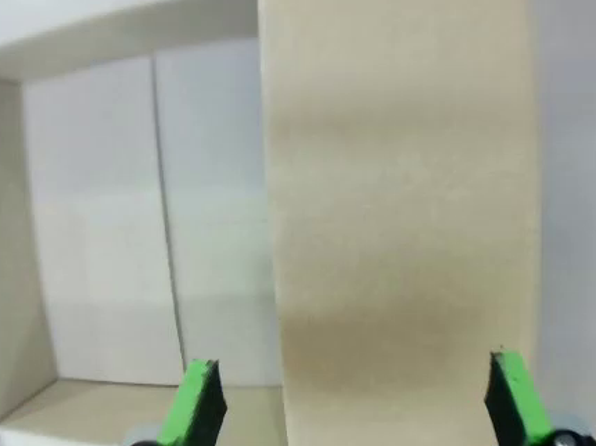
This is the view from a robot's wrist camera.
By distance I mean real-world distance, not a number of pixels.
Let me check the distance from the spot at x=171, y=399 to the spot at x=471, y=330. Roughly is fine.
0.23 m.
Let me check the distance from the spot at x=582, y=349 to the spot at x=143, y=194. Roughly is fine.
0.34 m.
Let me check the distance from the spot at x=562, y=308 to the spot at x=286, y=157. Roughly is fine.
0.24 m.
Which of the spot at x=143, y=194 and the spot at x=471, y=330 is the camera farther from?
The spot at x=143, y=194.
